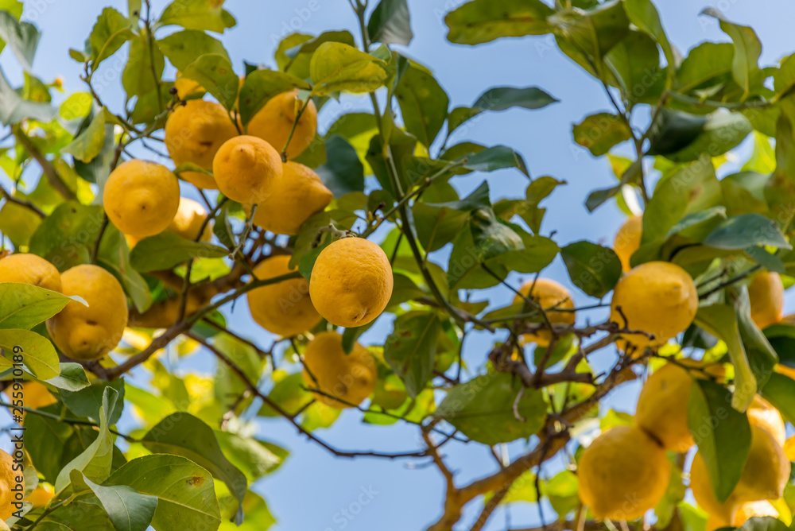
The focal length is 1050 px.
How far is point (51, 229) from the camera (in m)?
0.851
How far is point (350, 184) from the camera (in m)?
0.897
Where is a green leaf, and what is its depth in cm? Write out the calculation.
Pixel: (718, 436)
Edge pixels: (705, 380), (731, 493)
Span in the image = √((731 − 705)² + (493 − 380)²) = 116 px
Physical span ≈ 9.7 cm
Depth = focal length × physical span / span in the image = 1050 × 9.7 / 116 = 87.8 cm
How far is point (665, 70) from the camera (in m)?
0.988
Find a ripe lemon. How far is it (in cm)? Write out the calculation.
Pixel: (92, 319)
Edge pixels: (80, 359), (98, 267)
Span in the image = √((98 − 80)² + (359 − 267)²) = 94 px
Physical span ≈ 7.0 cm
Depth = focal length × physical span / span in the image = 1050 × 7.0 / 94 = 78.2 cm
